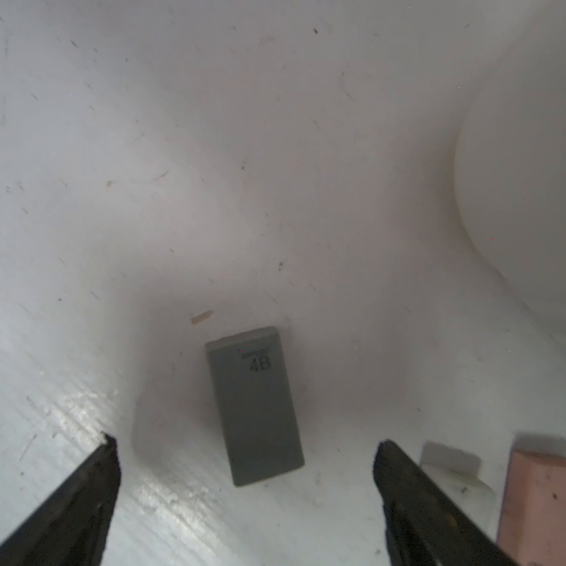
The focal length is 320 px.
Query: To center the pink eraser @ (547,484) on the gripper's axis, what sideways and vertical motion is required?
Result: right by 11.1 centimetres; down by 2.7 centimetres
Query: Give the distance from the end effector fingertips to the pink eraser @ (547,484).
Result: 11.5 centimetres
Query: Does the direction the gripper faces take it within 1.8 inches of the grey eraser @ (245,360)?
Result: yes
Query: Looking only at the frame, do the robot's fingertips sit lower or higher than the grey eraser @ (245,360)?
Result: lower
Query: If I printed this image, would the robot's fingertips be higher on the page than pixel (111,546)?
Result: yes
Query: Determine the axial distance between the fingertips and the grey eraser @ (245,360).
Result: 1.7 centimetres
